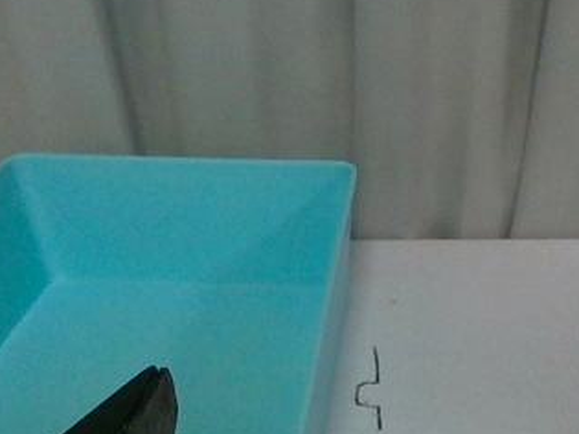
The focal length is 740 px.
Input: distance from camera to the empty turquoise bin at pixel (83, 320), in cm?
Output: Looks like 53.1 centimeters.
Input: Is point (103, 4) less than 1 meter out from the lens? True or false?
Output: true
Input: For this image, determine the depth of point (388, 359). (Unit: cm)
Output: It's roughly 47.4 centimeters from the lens.
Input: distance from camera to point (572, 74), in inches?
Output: 19.1 inches from the camera.
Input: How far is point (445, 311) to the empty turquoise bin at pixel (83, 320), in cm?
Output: Best guess: 25.2 centimeters.
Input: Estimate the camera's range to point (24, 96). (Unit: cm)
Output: 55.3 centimeters.
